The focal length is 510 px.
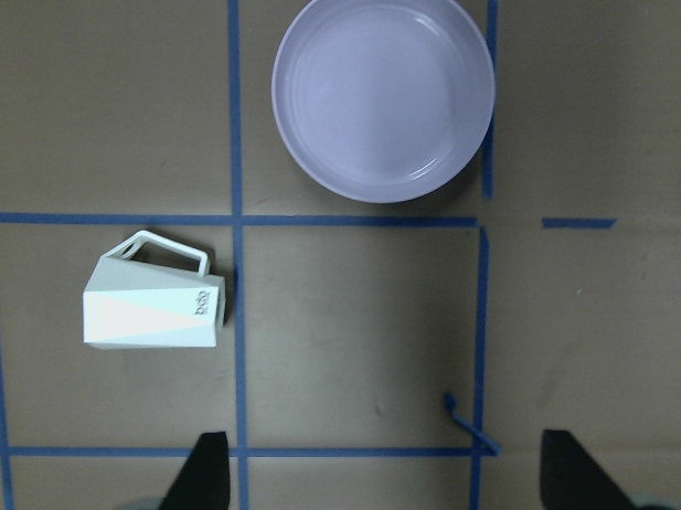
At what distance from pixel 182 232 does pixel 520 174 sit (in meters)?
0.331

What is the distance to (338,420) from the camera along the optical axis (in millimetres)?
521

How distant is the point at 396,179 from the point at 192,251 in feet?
0.663

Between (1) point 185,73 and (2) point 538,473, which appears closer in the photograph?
(1) point 185,73

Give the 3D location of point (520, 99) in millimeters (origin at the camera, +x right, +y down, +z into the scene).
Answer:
(171, -147, 480)

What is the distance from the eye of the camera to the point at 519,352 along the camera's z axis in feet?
1.685

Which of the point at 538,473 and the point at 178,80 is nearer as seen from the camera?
the point at 178,80

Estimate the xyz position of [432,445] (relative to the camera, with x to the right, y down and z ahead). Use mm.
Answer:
(94, 196, 526)

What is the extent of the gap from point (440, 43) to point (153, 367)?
0.416 metres

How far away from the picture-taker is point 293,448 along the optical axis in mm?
525

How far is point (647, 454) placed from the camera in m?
0.530

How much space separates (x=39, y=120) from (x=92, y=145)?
0.174 feet

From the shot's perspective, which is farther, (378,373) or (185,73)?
(378,373)

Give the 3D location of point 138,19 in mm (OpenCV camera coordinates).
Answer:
(-185, -216, 469)

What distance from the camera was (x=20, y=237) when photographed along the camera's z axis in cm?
49.4

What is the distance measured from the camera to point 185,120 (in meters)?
0.481

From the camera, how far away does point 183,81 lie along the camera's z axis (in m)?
0.476

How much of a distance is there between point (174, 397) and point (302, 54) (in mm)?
355

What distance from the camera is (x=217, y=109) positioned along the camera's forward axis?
1.574 ft

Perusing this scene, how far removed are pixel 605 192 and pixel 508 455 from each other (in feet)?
0.932

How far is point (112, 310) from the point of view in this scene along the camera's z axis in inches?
16.86
